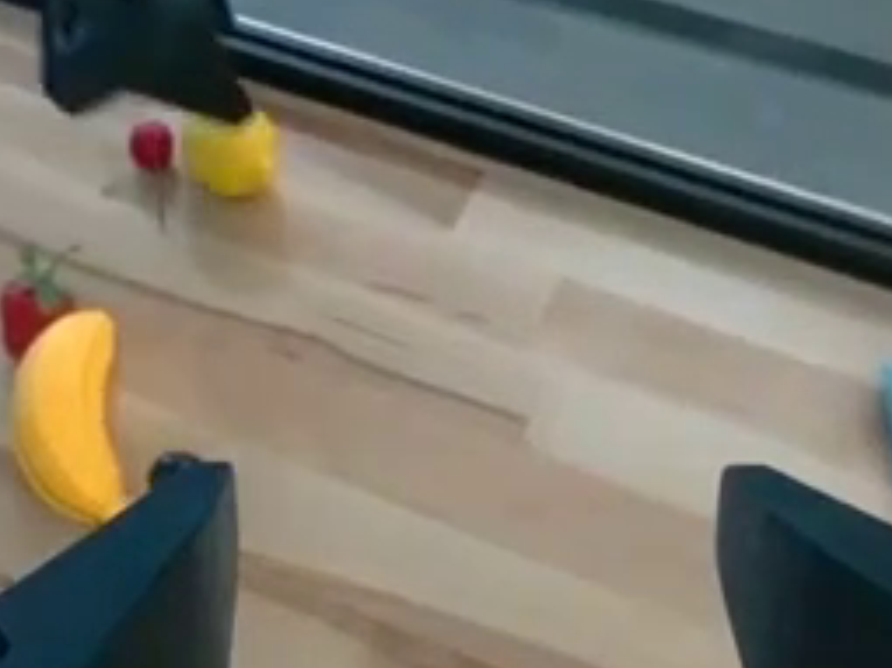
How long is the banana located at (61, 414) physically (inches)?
~3.2in

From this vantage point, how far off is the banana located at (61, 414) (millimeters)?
~440mm

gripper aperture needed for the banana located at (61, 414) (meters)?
~0.034m

